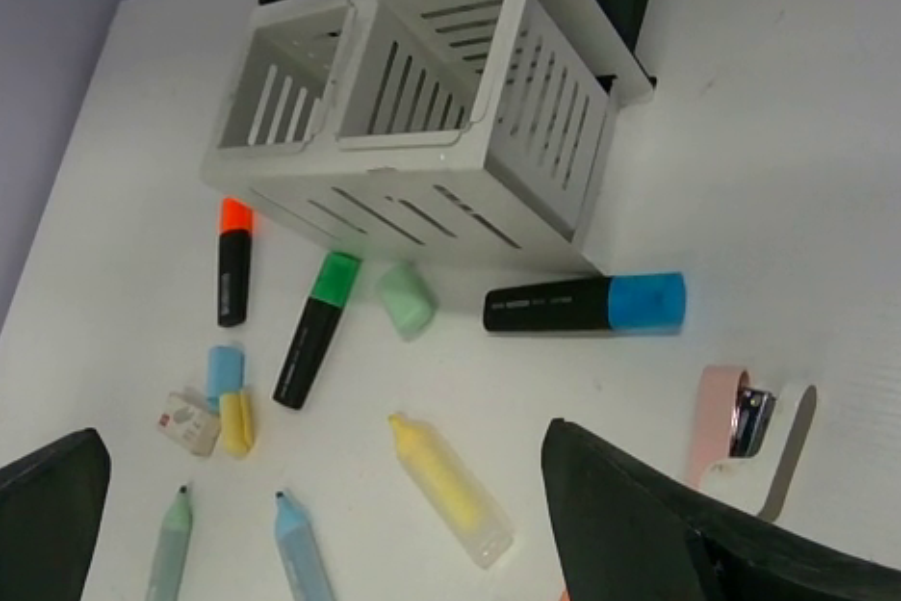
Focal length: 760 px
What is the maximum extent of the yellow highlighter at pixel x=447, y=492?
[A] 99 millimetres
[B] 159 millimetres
A
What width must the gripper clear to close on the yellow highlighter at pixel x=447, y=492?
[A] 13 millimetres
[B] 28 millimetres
B
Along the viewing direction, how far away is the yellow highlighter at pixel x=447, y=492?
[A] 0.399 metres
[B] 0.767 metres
A
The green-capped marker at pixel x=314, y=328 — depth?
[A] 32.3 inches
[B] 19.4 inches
B
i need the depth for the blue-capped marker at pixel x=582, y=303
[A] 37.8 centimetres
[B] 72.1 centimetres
A
